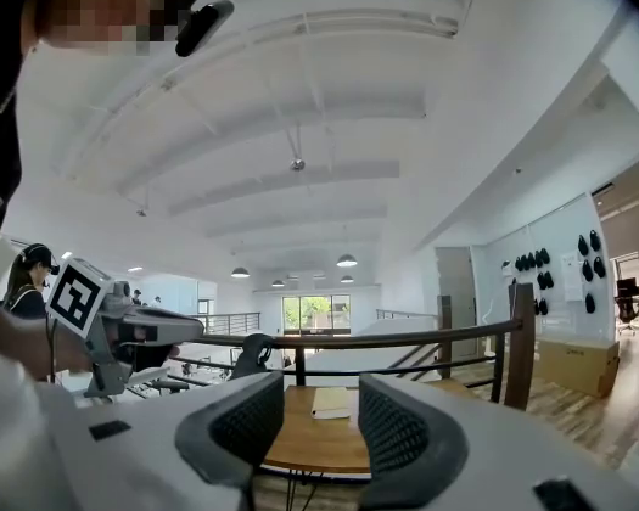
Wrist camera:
- camera range to the tan book: 0.65 meters
- wooden table pixel: (309, 444)
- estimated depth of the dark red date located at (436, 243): dark red date not found
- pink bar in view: no
